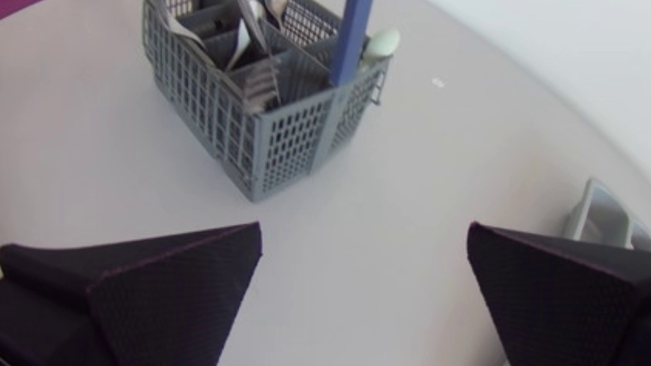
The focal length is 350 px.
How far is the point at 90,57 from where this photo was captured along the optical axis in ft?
1.23

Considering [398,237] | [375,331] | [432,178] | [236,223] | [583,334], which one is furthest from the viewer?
[432,178]

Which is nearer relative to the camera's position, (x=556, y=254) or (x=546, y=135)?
(x=556, y=254)

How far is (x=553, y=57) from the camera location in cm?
56.9

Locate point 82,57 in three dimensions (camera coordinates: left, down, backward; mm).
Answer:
(338, -154, -371)

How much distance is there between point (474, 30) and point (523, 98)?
8.73 inches

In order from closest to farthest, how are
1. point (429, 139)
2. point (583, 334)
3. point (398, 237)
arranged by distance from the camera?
1. point (583, 334)
2. point (398, 237)
3. point (429, 139)

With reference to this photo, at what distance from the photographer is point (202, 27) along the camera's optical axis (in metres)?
0.30

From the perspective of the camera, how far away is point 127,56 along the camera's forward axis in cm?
39.1

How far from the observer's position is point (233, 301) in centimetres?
9.7

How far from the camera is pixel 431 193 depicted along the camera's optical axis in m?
0.37

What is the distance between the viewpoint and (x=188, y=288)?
0.242 feet

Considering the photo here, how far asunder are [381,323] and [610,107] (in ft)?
2.09

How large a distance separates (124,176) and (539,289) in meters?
0.34

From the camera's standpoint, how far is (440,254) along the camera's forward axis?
0.33 meters

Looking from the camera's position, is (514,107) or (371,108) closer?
(371,108)

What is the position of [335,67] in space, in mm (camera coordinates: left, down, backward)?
(-6, -83, -244)

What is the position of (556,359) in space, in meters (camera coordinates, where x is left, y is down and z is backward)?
(-0.052, 0.044, -0.062)

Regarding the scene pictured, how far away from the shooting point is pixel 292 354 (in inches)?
9.74

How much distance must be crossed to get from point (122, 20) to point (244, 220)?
38.5 centimetres

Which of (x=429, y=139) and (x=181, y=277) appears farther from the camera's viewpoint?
(x=429, y=139)

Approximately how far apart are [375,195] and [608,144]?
55.6 centimetres

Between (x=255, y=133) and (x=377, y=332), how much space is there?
0.604ft
